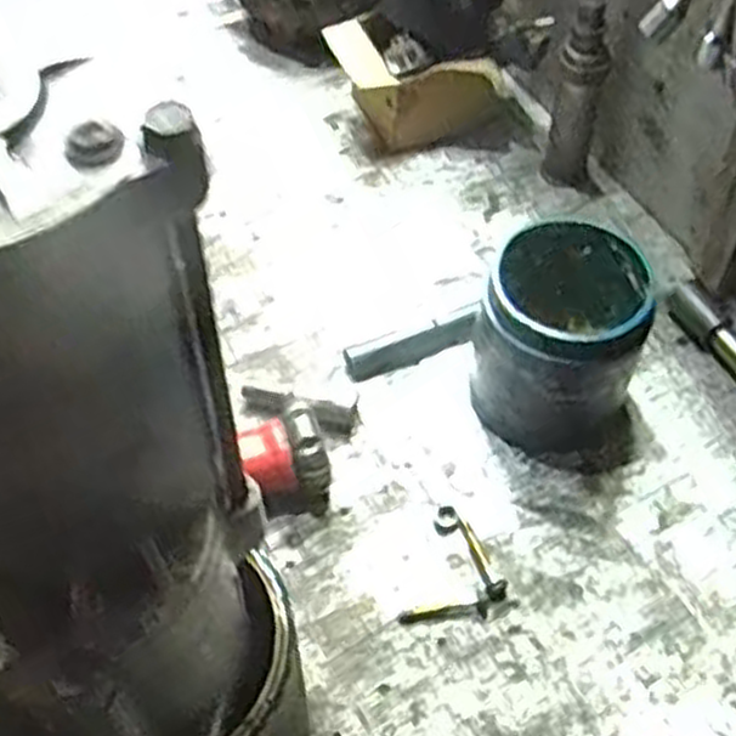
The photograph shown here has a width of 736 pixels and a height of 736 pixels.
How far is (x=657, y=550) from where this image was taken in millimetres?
519

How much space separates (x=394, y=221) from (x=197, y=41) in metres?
0.25

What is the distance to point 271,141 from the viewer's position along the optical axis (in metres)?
0.72

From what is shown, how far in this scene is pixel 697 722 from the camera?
464 mm

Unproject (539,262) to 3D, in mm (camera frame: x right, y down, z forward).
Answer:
(96, -59, 539)

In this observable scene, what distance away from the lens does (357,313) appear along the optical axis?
2.028 ft

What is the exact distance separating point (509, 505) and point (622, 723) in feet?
0.43

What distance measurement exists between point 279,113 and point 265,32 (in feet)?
0.28

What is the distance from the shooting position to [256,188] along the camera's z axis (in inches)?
27.11

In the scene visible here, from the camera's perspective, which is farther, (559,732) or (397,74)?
(397,74)

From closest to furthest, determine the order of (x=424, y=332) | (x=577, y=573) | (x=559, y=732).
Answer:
(x=559, y=732)
(x=577, y=573)
(x=424, y=332)

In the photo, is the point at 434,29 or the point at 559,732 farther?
the point at 434,29

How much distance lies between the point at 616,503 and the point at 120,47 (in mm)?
530

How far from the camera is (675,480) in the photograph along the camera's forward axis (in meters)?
0.55

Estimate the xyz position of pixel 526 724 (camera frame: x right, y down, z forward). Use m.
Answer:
(0.078, 0.175, 0.463)

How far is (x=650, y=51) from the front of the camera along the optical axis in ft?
2.02

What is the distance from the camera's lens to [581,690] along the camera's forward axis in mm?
474

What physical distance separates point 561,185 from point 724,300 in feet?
0.50

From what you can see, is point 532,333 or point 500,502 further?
point 500,502

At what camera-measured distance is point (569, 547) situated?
1.707 ft

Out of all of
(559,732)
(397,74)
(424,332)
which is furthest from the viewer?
(397,74)

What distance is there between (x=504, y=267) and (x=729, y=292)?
0.17m

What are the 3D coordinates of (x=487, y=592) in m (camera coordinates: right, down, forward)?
(0.063, 0.118, 0.503)
